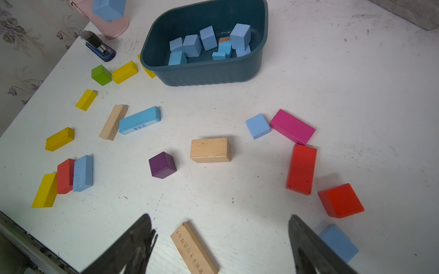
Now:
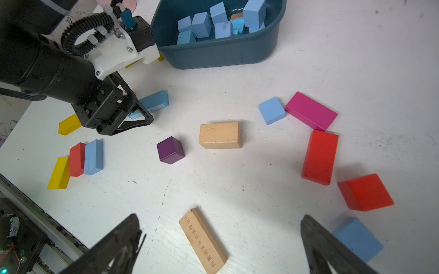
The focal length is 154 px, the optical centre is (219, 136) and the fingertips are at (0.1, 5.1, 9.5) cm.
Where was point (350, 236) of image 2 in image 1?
[330, 241]
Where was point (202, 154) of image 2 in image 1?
[193, 169]
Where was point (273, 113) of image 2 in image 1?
[259, 129]
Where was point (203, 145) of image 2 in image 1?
[194, 159]
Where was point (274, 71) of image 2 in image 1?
[259, 89]
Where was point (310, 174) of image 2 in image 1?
[293, 185]
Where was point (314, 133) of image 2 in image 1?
[296, 147]
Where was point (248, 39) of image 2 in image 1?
[235, 62]
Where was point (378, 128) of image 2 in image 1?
[351, 141]
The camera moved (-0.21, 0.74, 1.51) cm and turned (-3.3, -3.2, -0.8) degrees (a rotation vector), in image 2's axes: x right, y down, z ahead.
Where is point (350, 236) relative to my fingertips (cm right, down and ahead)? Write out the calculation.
In image 1: (330, 241)
Lens distortion: small, but non-square pixels can throw off triangulation
Depth by eye ≈ 16.3 cm
Right of the camera ≈ 13.8 cm
Down from the camera ≈ 9.9 cm
From the fingertips = (right, down, depth) − fingertips = (13.8, 9.9, 16.3) − (0.1, 5.1, 9.5) = (13.7, 4.8, 6.8) cm
Would closing now pinch that exact spot? no
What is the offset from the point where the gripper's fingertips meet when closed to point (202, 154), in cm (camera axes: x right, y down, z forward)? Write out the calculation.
In image 1: (193, 169)
Lens distortion: small
With the camera's turn undone = (193, 169) rotated by (3.3, 3.2, 0.8) degrees = (202, 159)
Shift in y = 159 − 154 = 5 px, too small to triangulate
Depth by eye ≈ 25.4 cm
Right of the camera = (x − centre x) × depth ÷ focal length = (202 − 219) × 25.4 ÷ 154 = -2.8 cm
Down from the camera = (y − centre y) × depth ÷ focal length = (154 − 136) × 25.4 ÷ 154 = 3.0 cm
From the fingertips = (right, down, depth) − fingertips = (-2.8, 3.0, 25.4) − (0.1, 5.1, 9.5) = (-2.9, -2.1, 15.9) cm
Would closing now pinch that exact spot? no
